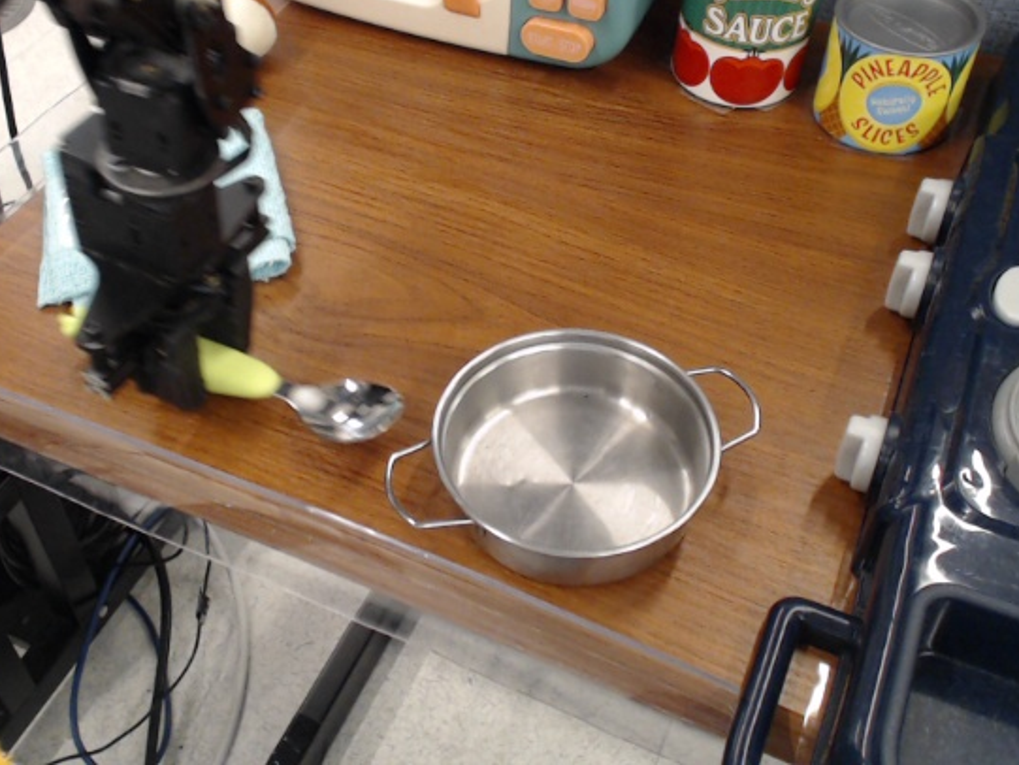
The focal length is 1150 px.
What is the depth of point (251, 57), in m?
0.383
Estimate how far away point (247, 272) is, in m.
0.443
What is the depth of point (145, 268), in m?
0.409
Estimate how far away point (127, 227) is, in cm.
39.8
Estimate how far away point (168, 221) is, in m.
0.386
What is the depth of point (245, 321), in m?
0.459
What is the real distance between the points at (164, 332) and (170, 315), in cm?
1.2
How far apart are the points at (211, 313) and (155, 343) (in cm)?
5.1
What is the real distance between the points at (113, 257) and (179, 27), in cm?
11.2
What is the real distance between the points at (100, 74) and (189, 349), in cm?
11.0
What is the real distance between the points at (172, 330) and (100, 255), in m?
0.038
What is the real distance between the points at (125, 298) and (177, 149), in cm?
6.3
